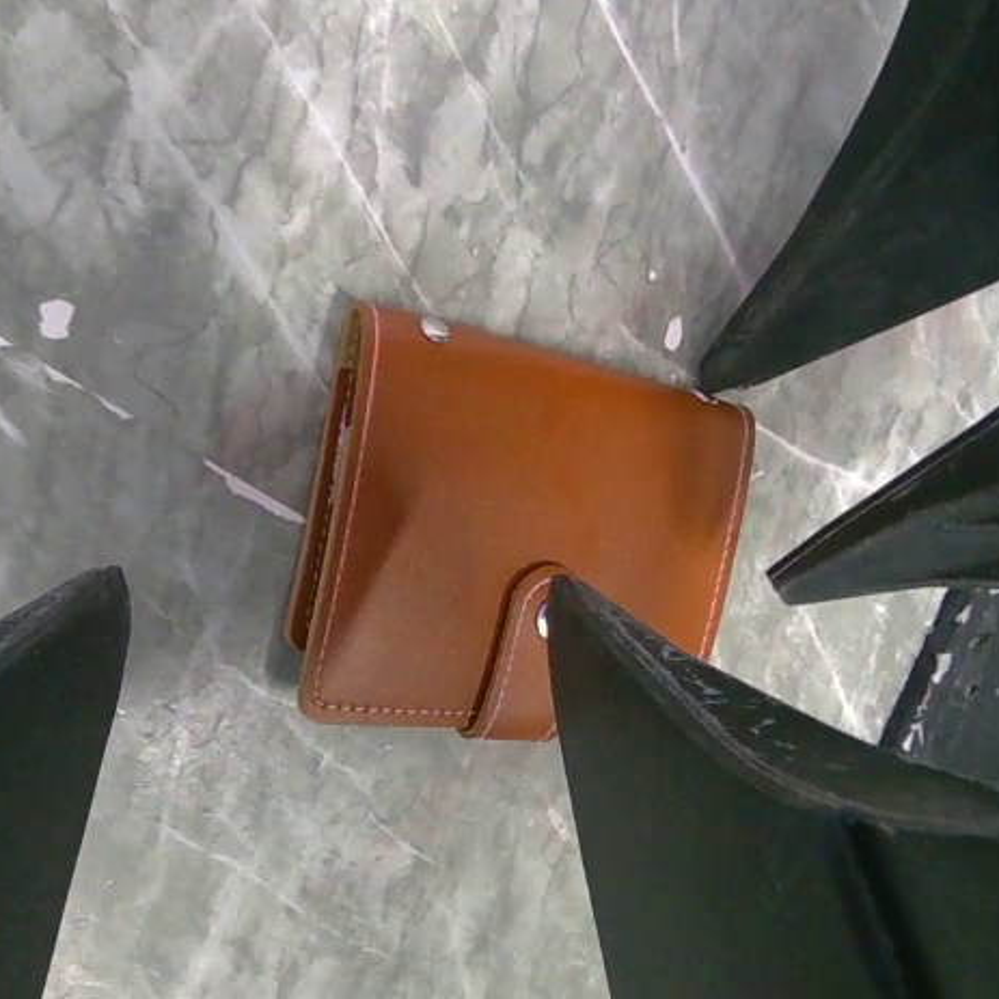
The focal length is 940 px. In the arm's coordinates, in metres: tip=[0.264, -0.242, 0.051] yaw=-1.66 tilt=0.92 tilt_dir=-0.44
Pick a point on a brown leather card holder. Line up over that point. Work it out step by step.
Brown leather card holder: at (525, 469)
Going straight down, the gripper lands at: (258, 564)
Error right in the image ≈ 0.052 m
Error up in the image ≈ 0.020 m
Image right, in the arm's axes = (cos(yaw), sin(yaw)) = (cos(-1.66), sin(-1.66)) = (-0.089, -0.996)
Image up, in the arm's axes = (-sin(yaw), cos(yaw)) = (0.996, -0.089)
Move = error right × image right + error up × image up = 0.052 × (-0.089, -0.996) + 0.020 × (0.996, -0.089) = (0.015, -0.054) m
Target = tip + move = (0.264, -0.242) + (0.015, -0.054) = (0.279, -0.296) m
Length of the move = √(0.015² + (-0.054)²) = 0.056 m
Lined up before the move (within 0.02 m)? 0.056 ≥ 0.02, so no
